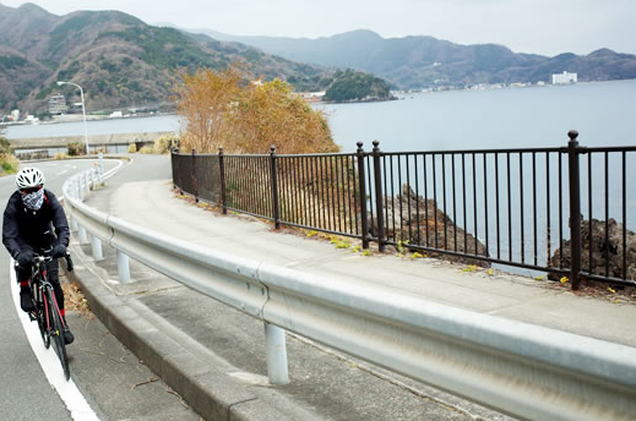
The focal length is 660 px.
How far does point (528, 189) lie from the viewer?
123ft

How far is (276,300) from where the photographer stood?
3982 millimetres

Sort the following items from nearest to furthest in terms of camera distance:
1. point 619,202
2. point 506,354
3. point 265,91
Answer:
point 506,354, point 265,91, point 619,202

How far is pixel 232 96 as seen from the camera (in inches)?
1109

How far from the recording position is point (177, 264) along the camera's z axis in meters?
5.63

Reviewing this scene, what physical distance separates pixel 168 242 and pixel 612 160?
53.8 meters

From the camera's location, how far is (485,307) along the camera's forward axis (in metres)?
6.40

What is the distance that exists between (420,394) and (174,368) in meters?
1.72

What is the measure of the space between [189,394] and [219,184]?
36.9 feet

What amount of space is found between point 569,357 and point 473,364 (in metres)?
0.51

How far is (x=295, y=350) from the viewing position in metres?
5.13

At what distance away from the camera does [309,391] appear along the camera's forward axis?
14.0 feet

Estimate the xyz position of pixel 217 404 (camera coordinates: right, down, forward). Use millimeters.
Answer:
(-608, 1168, 3970)

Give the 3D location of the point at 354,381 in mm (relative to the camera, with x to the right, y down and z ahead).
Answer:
(235, 1128, 4443)

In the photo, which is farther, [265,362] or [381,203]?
[381,203]

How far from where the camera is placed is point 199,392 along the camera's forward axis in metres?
4.26

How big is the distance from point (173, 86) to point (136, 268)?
23586mm

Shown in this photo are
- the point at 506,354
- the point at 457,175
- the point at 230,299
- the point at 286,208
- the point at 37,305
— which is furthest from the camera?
the point at 457,175

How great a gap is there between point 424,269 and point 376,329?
5.15 m

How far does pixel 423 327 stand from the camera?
2816mm

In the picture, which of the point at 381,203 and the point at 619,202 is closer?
the point at 381,203

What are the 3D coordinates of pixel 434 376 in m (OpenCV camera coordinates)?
(0.48, 0.70, 2.86)
